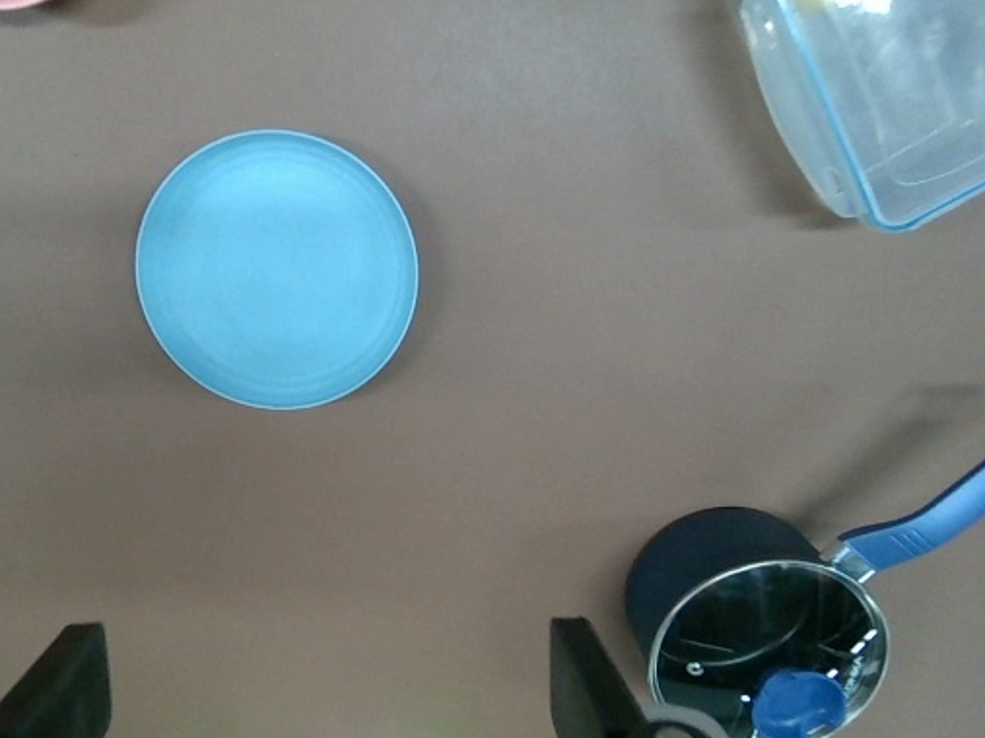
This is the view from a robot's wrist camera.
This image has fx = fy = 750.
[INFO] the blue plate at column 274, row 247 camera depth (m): 0.544
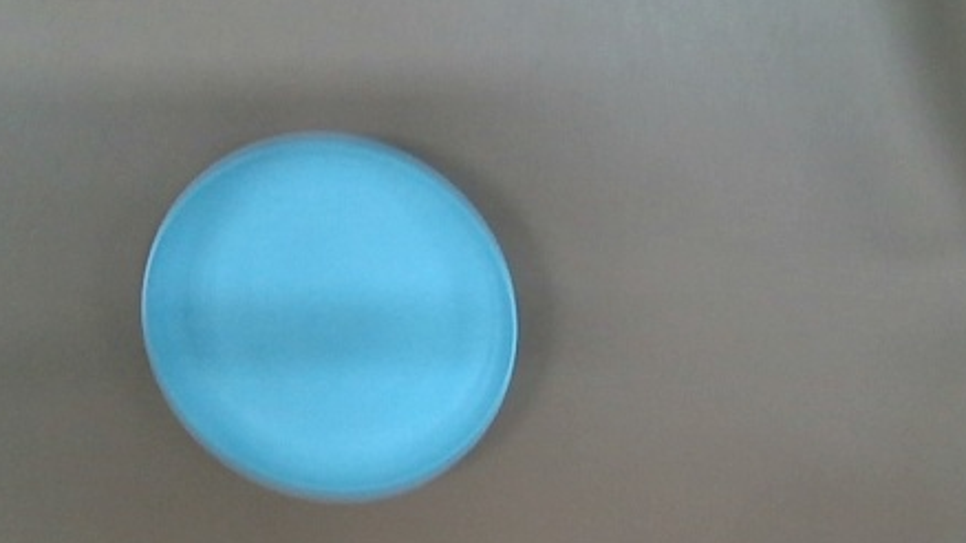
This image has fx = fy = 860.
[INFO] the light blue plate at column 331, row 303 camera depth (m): 0.471
